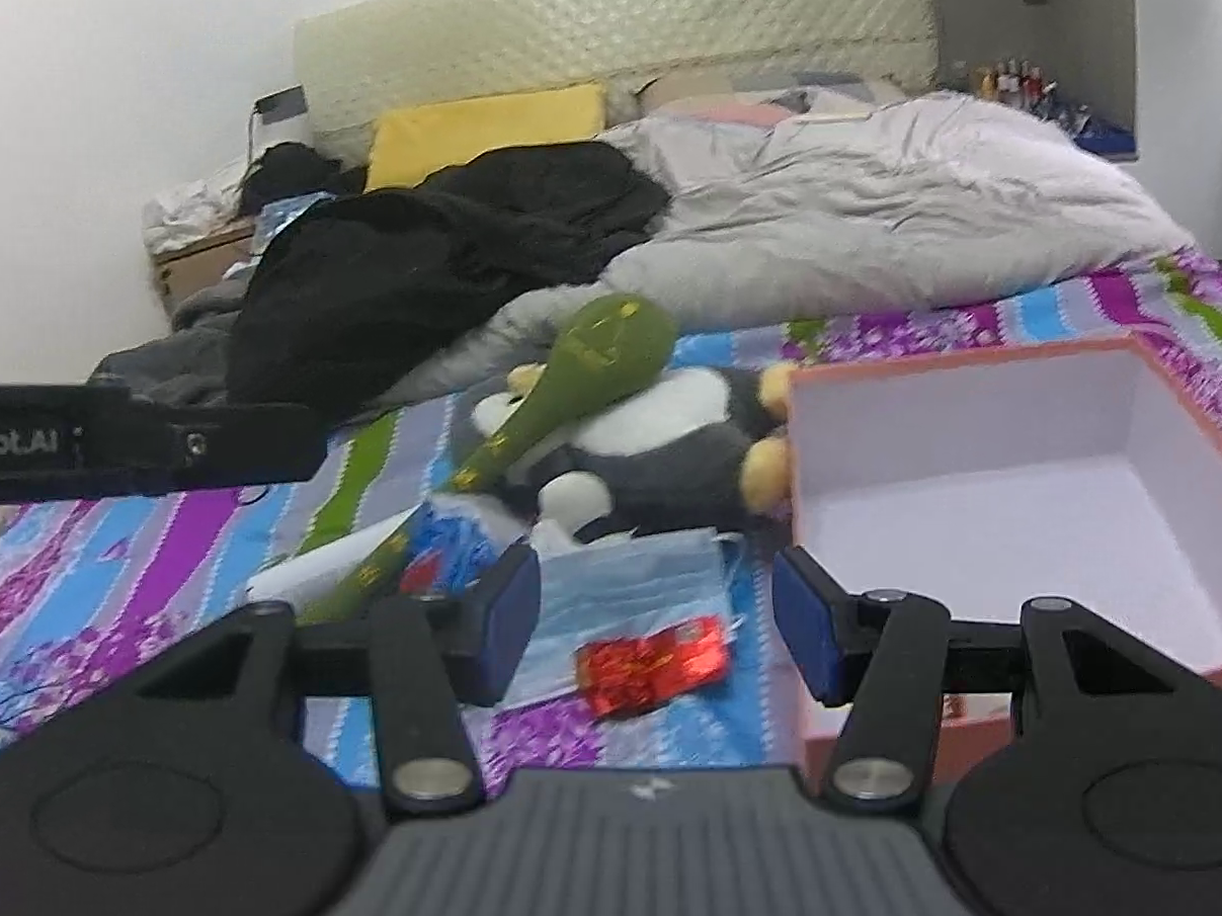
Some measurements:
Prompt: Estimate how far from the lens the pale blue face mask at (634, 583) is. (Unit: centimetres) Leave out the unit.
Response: 51.0

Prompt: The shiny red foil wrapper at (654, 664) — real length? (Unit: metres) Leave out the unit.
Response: 0.102

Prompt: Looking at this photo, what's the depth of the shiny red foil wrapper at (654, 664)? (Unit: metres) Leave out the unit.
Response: 0.475

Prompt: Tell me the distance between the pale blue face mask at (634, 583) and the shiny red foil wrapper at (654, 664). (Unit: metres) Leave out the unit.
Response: 0.061

